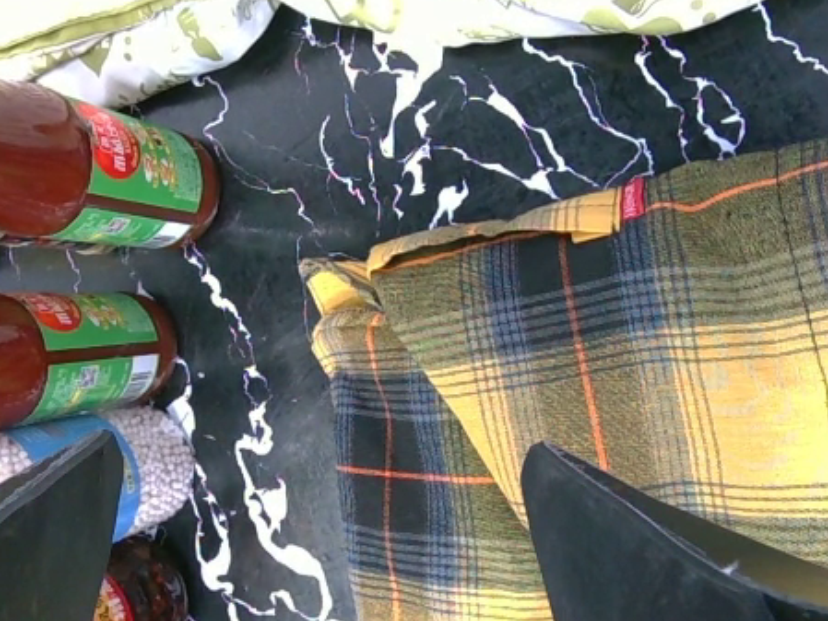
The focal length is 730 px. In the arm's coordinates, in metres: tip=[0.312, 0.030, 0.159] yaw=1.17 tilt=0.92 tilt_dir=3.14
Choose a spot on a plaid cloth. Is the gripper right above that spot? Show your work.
Plaid cloth: pixel (703, 347)
Where the gripper would land: (456, 409)
Offset right in the picture: about 0.073 m
Offset up in the picture: about 0.021 m
Picture right, in the arm's axes = (cos(yaw), sin(yaw)) = (cos(1.17), sin(1.17)) = (0.390, 0.921)
Picture up, in the arm's axes = (-sin(yaw), cos(yaw)) = (-0.921, 0.390)
Move = offset right * picture right + offset up * picture up = 0.073 * (0.390, 0.921) + 0.021 * (-0.921, 0.390) = (0.009, 0.075) m
Target = tip + move = (0.312, 0.030) + (0.009, 0.075) = (0.321, 0.105) m
Length of the move = sqrt(0.009^2 + 0.075^2) = 0.076 m
Lined up (within 0.02 m)? 0.076 >= 0.02, so no
